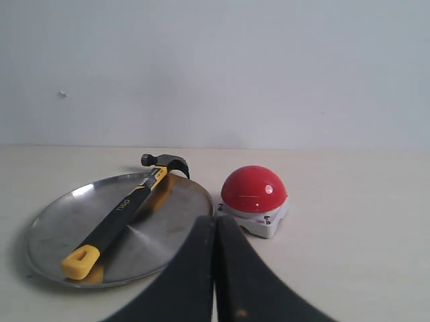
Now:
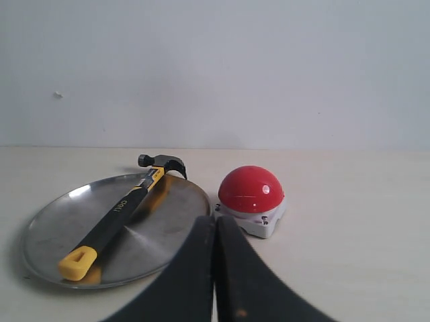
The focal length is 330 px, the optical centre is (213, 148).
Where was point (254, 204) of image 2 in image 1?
[256, 204]
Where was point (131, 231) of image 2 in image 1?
[134, 230]
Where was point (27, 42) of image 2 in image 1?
[31, 42]
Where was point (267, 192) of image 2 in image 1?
[270, 192]
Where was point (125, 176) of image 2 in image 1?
[128, 176]
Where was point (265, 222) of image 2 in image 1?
[268, 222]
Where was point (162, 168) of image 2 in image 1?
[165, 168]
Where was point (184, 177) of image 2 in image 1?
[187, 176]
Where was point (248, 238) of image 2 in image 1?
[250, 238]
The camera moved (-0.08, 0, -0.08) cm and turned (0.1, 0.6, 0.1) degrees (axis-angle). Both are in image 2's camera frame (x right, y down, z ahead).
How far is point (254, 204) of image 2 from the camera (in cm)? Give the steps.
Same point in image 1: (256, 204)
Lens distortion: small
Corrected for the turn = (256, 204) rotated by (-0.1, -0.6, -0.1) degrees = (253, 204)
Parallax in x = 253 - 254 = -1 px, too small to triangulate
Estimated depth ≈ 44.4 cm
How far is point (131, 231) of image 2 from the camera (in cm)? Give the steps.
Same point in image 1: (134, 230)
Lens distortion: small
Corrected for the turn = (134, 230) rotated by (-0.1, -0.6, -0.1) degrees = (130, 231)
Parallax in x = 130 - 131 = -1 px, too small to triangulate
Estimated depth ≈ 48.1 cm
